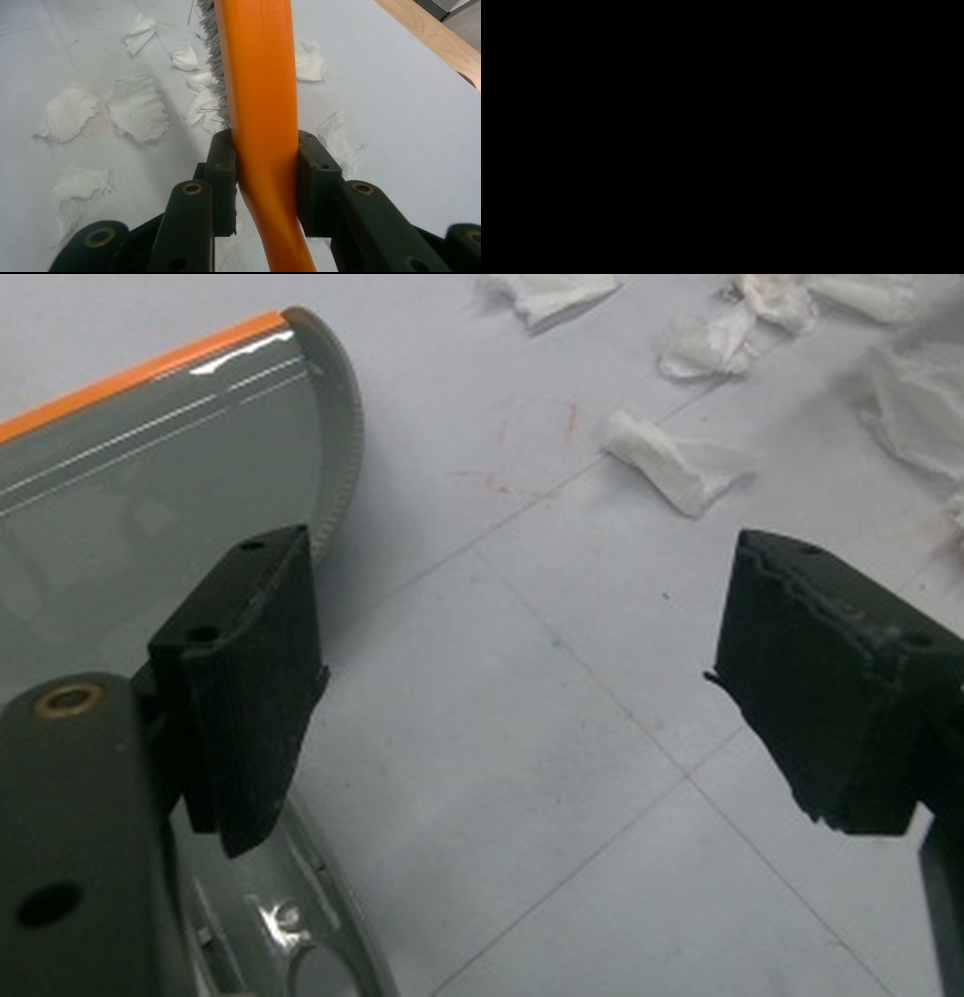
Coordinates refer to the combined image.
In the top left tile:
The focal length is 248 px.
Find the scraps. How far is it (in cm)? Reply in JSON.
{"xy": [136, 107], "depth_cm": 23.0}
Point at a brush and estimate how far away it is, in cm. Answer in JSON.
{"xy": [258, 68], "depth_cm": 7.9}
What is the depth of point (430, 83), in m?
0.29
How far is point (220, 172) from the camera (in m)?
0.07
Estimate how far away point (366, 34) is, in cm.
31.7
